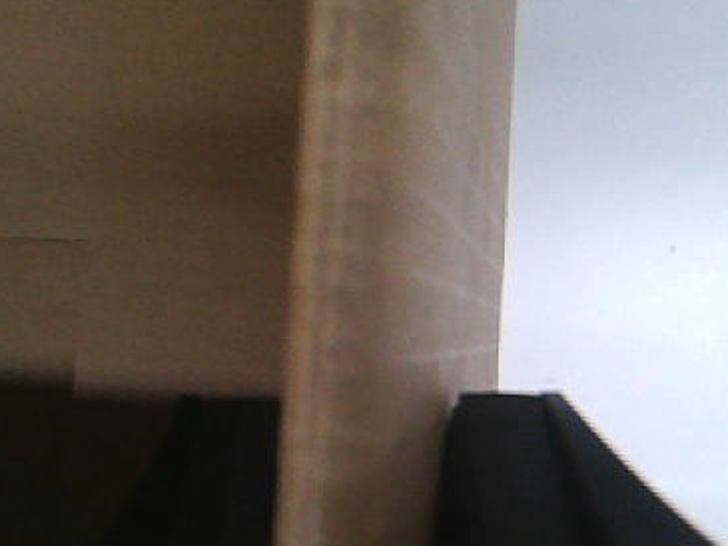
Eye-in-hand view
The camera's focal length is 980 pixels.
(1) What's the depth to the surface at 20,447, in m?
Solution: 0.360
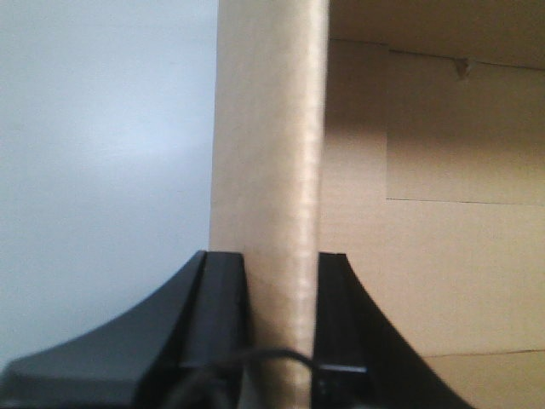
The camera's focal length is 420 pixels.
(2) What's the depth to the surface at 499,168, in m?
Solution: 0.372
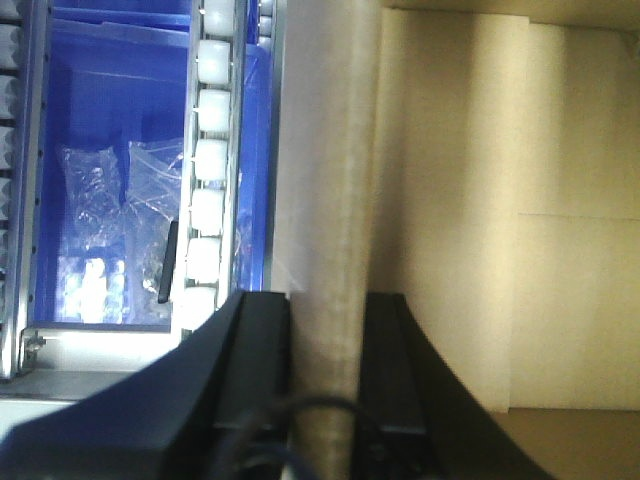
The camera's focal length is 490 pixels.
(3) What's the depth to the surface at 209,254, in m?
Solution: 0.374
